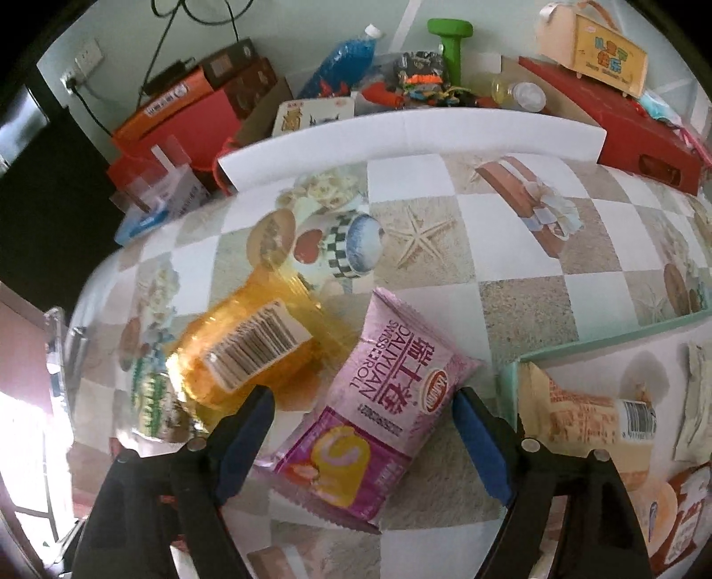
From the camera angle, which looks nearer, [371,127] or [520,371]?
[520,371]

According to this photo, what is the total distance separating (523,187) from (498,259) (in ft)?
0.238

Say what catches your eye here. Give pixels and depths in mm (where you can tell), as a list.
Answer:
- orange pack (253,348): 112 mm
- blue bottle (342,62)
- pink Swiss roll pack (378,409): 100 mm
- green dumbbell (450,45)

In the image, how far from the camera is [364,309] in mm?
154

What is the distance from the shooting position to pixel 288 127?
0.267m

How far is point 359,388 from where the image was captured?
0.103 metres

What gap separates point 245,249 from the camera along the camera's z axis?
186 mm

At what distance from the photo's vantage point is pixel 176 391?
0.118m

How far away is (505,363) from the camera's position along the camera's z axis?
0.128 metres

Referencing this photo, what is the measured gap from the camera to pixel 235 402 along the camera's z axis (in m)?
0.120

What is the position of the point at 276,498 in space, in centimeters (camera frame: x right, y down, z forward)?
(-4.6, 10.0, 12.0)

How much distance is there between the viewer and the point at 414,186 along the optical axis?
0.177 metres

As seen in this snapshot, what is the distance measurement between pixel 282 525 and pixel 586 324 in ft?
0.687

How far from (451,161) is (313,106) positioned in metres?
0.211

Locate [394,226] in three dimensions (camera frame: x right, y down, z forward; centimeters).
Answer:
(2.2, -5.6, 16.8)

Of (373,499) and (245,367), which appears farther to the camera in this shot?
(245,367)

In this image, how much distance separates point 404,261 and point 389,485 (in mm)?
120

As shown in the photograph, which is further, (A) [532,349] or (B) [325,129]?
(B) [325,129]
